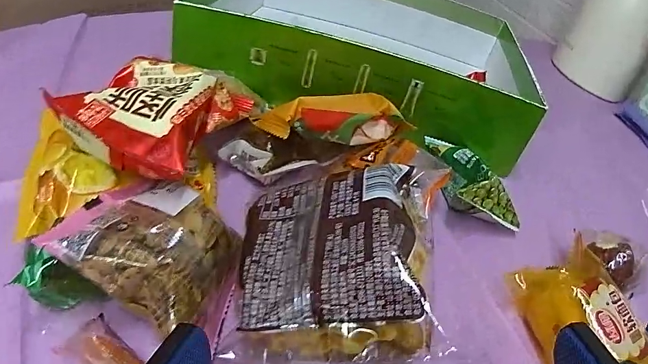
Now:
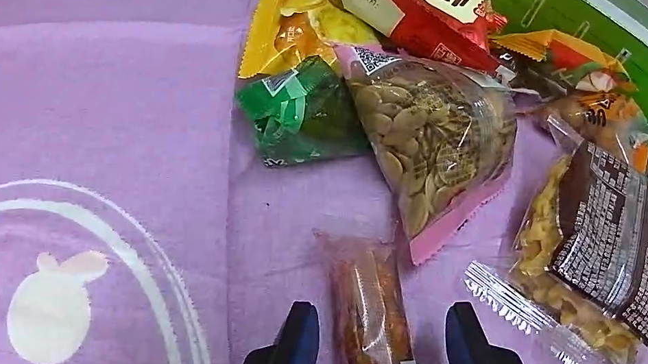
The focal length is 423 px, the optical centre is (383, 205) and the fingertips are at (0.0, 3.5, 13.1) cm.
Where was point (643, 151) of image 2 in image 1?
[439, 188]
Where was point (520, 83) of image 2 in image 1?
[288, 159]
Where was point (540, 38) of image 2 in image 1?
[285, 112]
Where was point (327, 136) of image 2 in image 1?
[76, 289]
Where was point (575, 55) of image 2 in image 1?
[333, 114]
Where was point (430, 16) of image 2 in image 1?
[128, 143]
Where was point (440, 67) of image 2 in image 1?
[136, 213]
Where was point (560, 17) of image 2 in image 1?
[339, 67]
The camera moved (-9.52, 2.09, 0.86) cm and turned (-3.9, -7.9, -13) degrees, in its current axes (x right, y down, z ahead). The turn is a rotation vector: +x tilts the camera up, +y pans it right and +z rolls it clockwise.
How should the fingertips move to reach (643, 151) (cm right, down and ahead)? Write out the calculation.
Match in image 1: (439, 188)
Lens distortion: too large to triangulate
Estimated depth ≈ 21.2 cm
Right of the camera ≈ 15.2 cm
Down from the camera ≈ -3.2 cm
Offset = (right, down, depth) − fingertips = (15.2, -3.2, 21.2) − (0.0, 3.5, 13.1) = (15.2, -6.7, 8.1) cm
If I closed now, would that point be between the fingertips? no
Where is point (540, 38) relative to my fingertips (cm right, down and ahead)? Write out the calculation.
Match in image 1: (285, 112)
Lens distortion: too large to triangulate
Estimated depth ≈ 21.0 cm
Right of the camera ≈ 8.7 cm
Down from the camera ≈ -9.3 cm
Offset = (right, down, depth) − fingertips = (8.7, -9.3, 21.0) − (0.0, 3.5, 13.1) = (8.7, -12.8, 7.9) cm
If I closed now, would that point be between the fingertips? no
